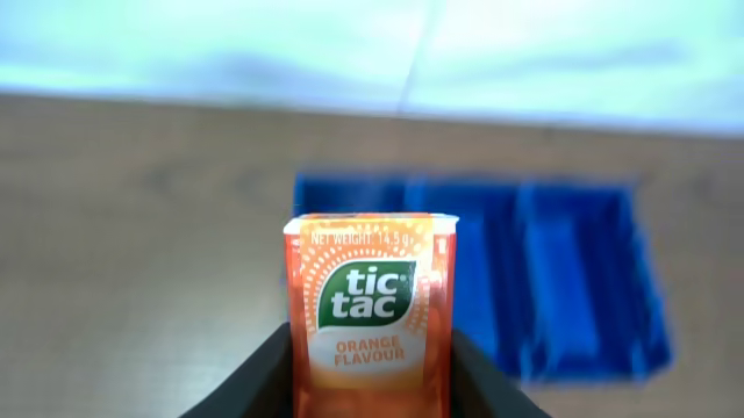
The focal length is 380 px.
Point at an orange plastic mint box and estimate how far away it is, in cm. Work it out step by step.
Location: (370, 260)
Endpoints: (291, 315), (451, 315)
Apparent span = 451 - 291 = 160 px
Physical span ≈ 3.4 cm
Distance from the camera = focal length · physical span / apparent span = 380 · 3.4 / 160 = 8.1 cm
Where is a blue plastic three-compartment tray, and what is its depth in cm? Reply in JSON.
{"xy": [566, 280], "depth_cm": 37.8}
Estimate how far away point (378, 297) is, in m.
0.08
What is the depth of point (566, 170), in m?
0.43
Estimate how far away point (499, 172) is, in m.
0.42
